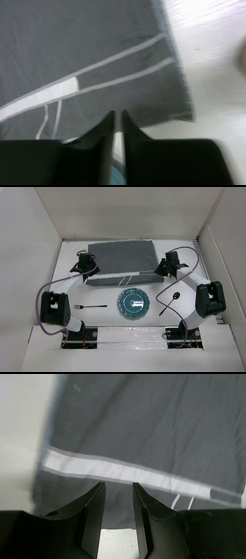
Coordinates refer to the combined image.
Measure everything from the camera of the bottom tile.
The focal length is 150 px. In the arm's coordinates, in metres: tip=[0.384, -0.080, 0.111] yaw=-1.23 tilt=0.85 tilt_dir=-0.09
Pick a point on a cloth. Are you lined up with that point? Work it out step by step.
Cloth: at (154, 431)
Going straight down, the gripper lands at: (95, 472)
Error right in the picture ~ 0.104 m
Error up in the picture ~ 0.064 m
Picture right, in the arm's axes = (cos(yaw), sin(yaw)) = (cos(-1.23), sin(-1.23)) = (0.334, -0.942)
Picture up, in the arm's axes = (-sin(yaw), cos(yaw)) = (0.942, 0.334)
Move = error right * picture right + error up * picture up = 0.104 * (0.334, -0.942) + 0.064 * (0.942, 0.334) = (0.095, -0.077) m
New position = tip + move = (0.384, -0.080) + (0.095, -0.077) = (0.479, -0.157) m
Distance to move = sqrt(0.095**2 + (-0.077)**2) = 0.122 m
Lined up (within 0.02 m)? 0.122 >= 0.02, so no
